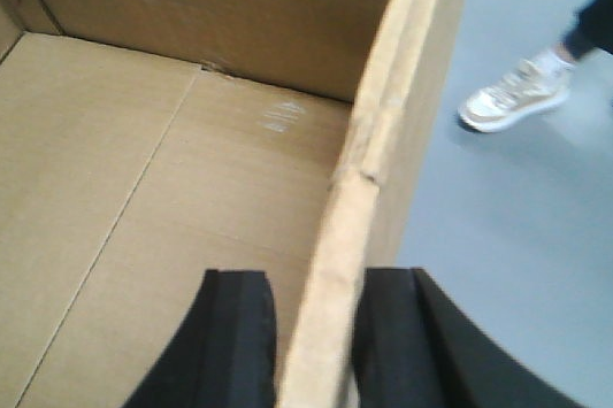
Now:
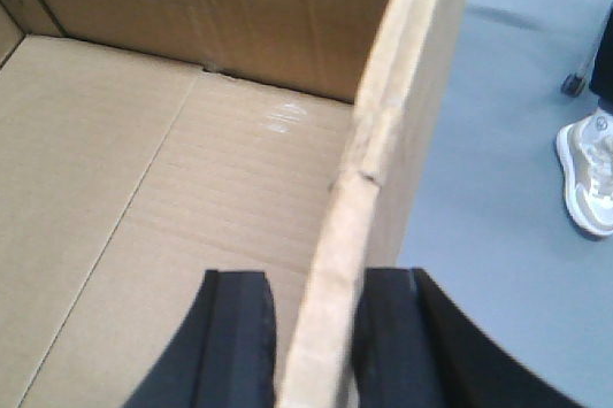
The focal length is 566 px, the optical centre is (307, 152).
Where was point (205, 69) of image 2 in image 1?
[203, 68]
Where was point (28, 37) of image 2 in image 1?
[26, 35]
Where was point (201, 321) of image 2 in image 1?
on the gripper
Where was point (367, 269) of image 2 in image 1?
on the gripper
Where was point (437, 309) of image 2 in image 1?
on the gripper
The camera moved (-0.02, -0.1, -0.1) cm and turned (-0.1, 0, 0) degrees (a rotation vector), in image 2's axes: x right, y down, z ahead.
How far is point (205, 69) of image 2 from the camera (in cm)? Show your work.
Match in image 1: (203, 68)
Lens distortion: small
Corrected for the turn = (203, 68) rotated by (0.1, 0, 0) degrees = (203, 67)
Disparity in x = 203 - 205 = -2 px, too small to triangulate
Depth by eye ≈ 37.2 cm
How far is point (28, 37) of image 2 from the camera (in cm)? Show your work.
Match in image 1: (26, 35)
Lens distortion: small
Corrected for the turn = (26, 35) rotated by (0.1, 0, 0) degrees = (26, 34)
Disparity in y = 34 - 37 = -3 px, too small to triangulate
Depth by eye ≈ 41.1 cm
